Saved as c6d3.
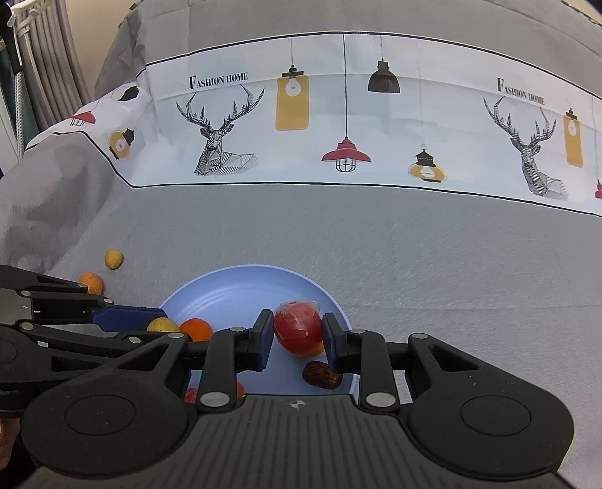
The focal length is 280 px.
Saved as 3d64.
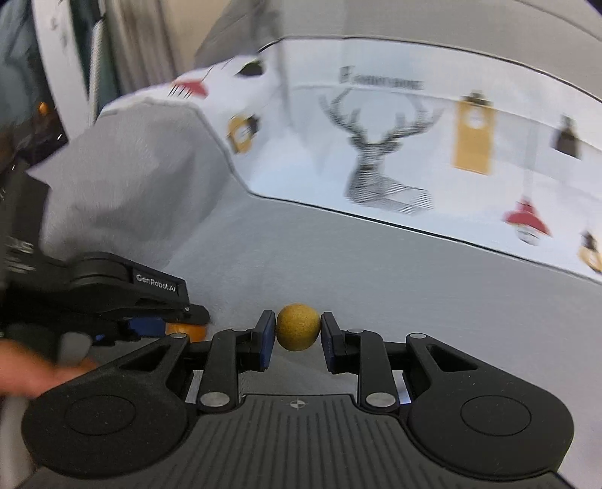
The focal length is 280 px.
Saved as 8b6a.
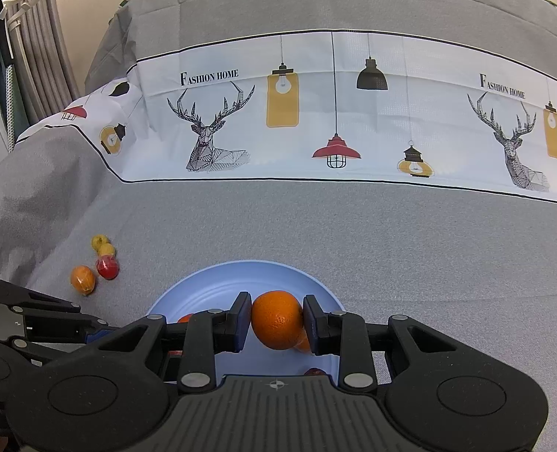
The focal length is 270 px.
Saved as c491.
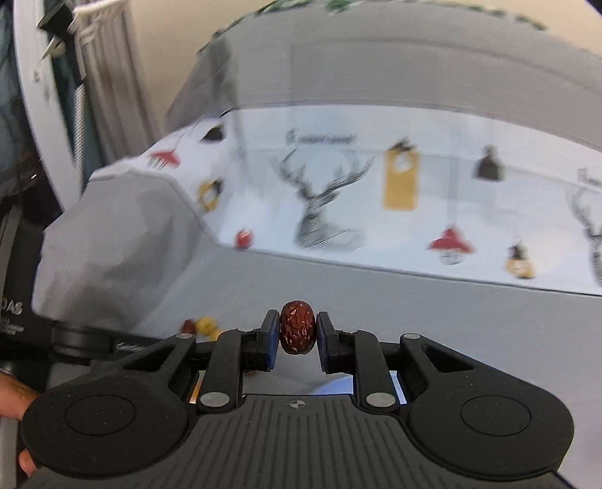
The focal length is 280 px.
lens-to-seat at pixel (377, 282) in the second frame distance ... 28.6 centimeters
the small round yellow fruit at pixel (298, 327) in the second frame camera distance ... 13.8 centimeters
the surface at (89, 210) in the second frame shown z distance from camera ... 21.8 centimeters
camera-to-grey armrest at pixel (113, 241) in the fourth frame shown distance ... 32.6 centimeters
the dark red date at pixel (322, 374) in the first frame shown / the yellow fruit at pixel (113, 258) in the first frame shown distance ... 30.8 centimeters
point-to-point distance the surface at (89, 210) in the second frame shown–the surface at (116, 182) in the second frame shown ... 4.4 centimeters
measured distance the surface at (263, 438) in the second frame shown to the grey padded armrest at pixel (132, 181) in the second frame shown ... 29.5 centimeters
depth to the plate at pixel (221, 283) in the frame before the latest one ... 28.4 centimeters
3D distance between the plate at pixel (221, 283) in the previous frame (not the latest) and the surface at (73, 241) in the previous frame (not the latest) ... 30.2 centimeters
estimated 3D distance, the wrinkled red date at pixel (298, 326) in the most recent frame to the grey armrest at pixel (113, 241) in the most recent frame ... 32.0 centimeters
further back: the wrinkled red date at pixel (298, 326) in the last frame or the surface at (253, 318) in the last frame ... the surface at (253, 318) in the last frame
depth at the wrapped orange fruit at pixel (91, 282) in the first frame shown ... 29.0 centimeters
